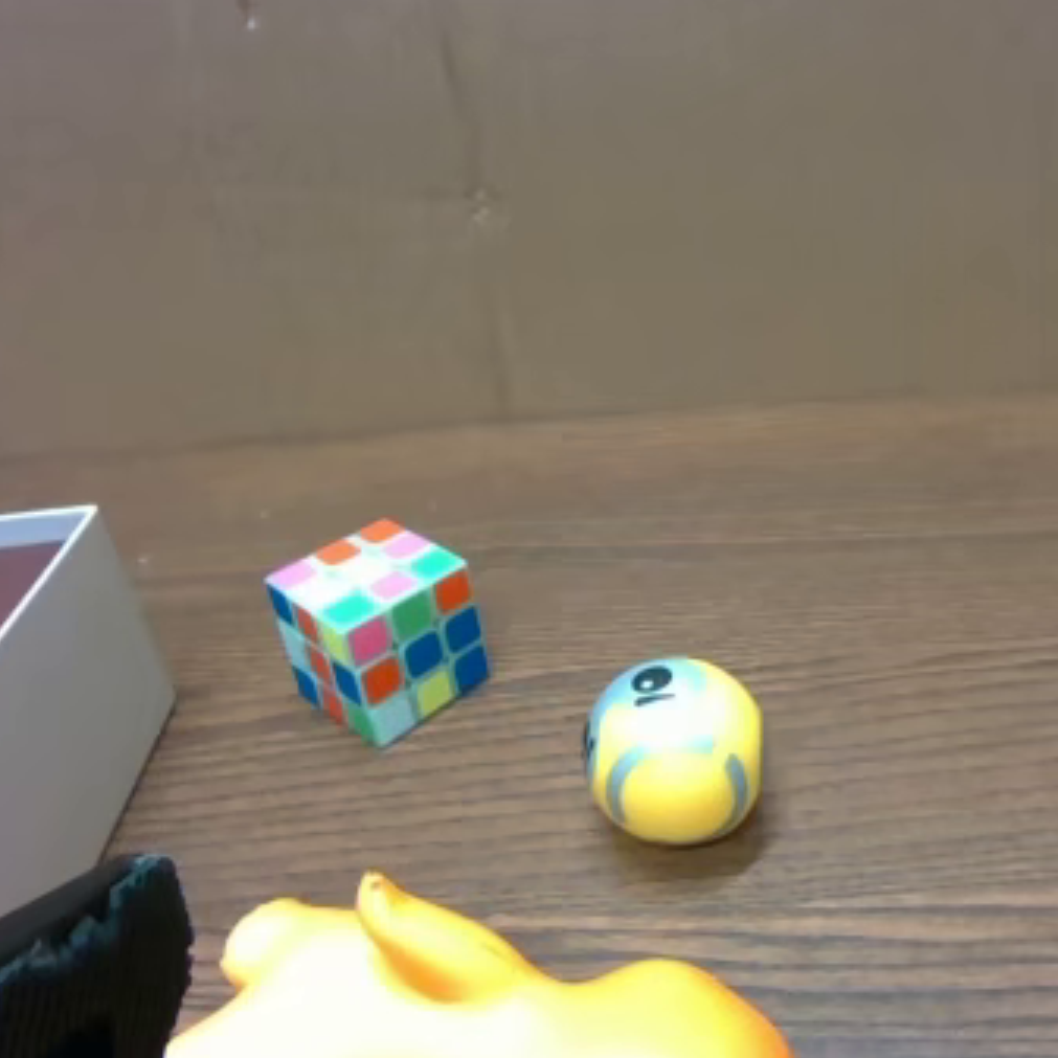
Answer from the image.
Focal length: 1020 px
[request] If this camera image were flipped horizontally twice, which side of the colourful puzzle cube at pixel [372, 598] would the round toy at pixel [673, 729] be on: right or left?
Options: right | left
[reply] right
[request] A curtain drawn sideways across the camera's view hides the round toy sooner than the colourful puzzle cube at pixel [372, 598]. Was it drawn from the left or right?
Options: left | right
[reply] right
